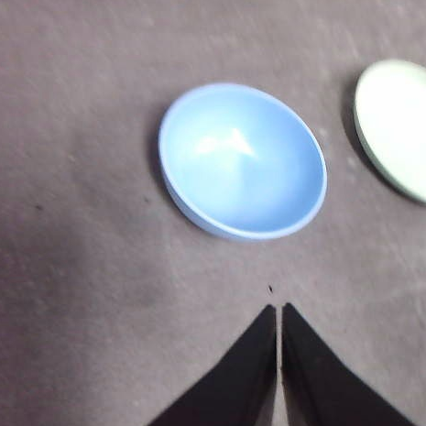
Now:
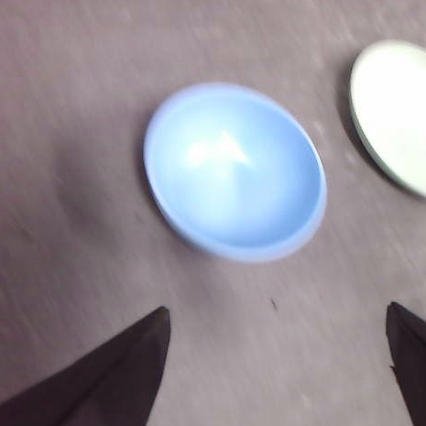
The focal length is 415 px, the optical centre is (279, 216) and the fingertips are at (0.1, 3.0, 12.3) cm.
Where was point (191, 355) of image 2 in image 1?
[189, 327]
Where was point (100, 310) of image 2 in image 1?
[106, 282]
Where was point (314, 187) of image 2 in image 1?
[317, 182]
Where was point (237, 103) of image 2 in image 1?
[247, 101]
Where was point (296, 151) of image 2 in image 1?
[301, 148]
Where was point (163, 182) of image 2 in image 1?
[174, 166]
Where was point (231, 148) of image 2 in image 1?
[239, 142]
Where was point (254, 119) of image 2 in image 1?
[262, 116]
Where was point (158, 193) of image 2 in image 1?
[169, 174]
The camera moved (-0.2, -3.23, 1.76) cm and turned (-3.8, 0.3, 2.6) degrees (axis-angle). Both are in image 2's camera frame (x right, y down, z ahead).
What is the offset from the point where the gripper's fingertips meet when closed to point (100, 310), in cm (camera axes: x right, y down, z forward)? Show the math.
Same point in image 1: (106, 282)
Lens distortion: small
With the camera's turn undone = (106, 282) rotated by (3.8, -0.3, -2.6) degrees = (108, 262)
Shift in y = 262 - 310 = -48 px
Pixels from centre = 262 - 216 = 46 px
Depth = (focal length · move down - pixels from centre · move ahead) / shift = (415 · (-3.23) - 46 · 1.76) / (-48) = (-1340.45 - 80.96) / (-48) = -1421.41 / (-48) = 29.6 cm
Right of the camera = (x - centre x) · depth / focal length = (100 - 279) · 29.6 / 415 = -12.8 cm
Down from the camera = (y - centre y) · depth / focal length = (310 - 216) · 29.6 / 415 = 6.7 cm
From the fingertips = (right, down, depth) - fingertips = (-12.8, 6.7, 29.6) - (0.1, 3.0, 12.3) = (-12.9, 3.7, 17.3) cm
Is that point where the fingertips would close? no
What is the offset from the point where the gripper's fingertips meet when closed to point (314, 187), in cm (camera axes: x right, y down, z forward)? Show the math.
Same point in image 1: (317, 182)
Lens distortion: small
With the camera's turn undone = (317, 182) rotated by (3.8, -0.3, -2.6) degrees = (313, 152)
Shift in y = 152 - 187 = -35 px
Pixels from centre = 152 - 216 = -64 px
Depth = (focal length · move down - pixels from centre · move ahead) / shift = (415 · (-3.23) - (-64) · 1.76) / (-35) = (-1340.45 - (-112.64)) / (-35) = -1227.81 / (-35) = 35.1 cm
Right of the camera = (x - centre x) · depth / focal length = (314 - 279) · 35.1 / 415 = 3.0 cm
Down from the camera = (y - centre y) · depth / focal length = (187 - 216) · 35.1 / 415 = -2.5 cm
From the fingertips = (right, down, depth) - fingertips = (3.0, -2.5, 35.1) - (0.1, 3.0, 12.3) = (2.9, -5.5, 22.8) cm
Is that point where the fingertips would close? no
